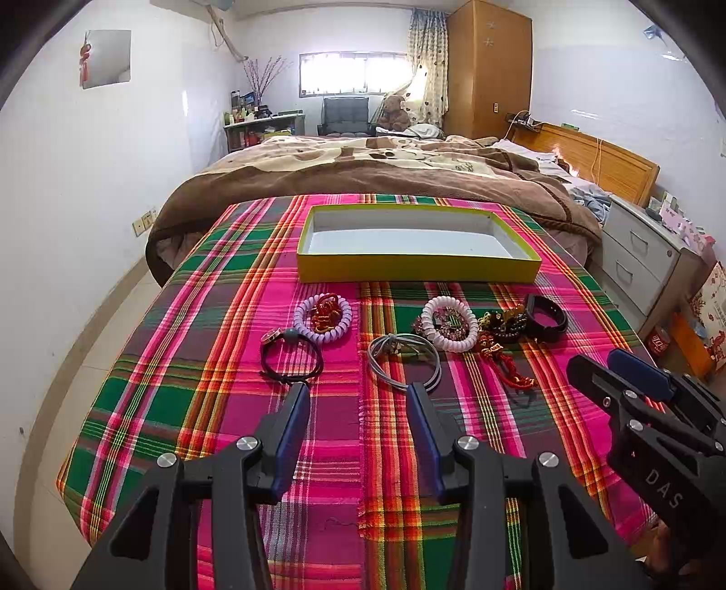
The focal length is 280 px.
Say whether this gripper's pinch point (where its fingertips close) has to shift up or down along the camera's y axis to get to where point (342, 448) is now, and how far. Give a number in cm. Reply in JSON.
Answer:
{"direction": "down", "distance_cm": 4.6}

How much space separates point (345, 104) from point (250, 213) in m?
2.65

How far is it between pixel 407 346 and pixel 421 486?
4.36 inches

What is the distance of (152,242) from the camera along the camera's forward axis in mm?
740

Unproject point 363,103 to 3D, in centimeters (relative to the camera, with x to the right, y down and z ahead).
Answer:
(3.5, -216.8, 220.8)

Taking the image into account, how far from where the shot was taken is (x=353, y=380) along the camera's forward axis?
20.0 centimetres

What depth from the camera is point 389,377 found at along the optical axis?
0.19 metres

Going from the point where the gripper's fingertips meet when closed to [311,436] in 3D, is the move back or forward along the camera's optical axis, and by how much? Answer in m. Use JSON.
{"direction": "forward", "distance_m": 0.036}

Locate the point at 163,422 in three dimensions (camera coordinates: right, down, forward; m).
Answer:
(-0.146, 0.078, 0.159)

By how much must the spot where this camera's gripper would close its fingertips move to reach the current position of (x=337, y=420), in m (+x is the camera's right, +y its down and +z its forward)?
(-0.014, 0.033, 0.044)

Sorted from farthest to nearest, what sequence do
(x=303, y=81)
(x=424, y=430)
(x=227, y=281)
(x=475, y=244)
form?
(x=303, y=81)
(x=475, y=244)
(x=227, y=281)
(x=424, y=430)

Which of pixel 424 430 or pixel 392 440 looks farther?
pixel 392 440

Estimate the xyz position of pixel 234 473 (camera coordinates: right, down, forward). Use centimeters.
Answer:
(-3.4, 4.2, 6.2)

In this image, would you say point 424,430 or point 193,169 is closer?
point 424,430

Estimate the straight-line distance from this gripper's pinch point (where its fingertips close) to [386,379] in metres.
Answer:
0.07

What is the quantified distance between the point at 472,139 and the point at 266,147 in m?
1.72

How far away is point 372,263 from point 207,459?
0.23 m

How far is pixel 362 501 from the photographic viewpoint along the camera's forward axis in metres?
0.13

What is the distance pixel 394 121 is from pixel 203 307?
2865 mm

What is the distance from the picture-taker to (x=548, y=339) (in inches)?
8.61

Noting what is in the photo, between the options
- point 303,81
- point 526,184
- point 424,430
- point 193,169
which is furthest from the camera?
point 303,81

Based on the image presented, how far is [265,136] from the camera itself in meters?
2.14

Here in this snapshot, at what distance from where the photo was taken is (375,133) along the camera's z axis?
7.341ft

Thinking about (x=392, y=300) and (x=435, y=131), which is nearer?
(x=392, y=300)

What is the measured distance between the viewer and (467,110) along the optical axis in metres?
1.78

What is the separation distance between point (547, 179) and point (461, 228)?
1.14m

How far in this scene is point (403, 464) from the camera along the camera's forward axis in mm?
151
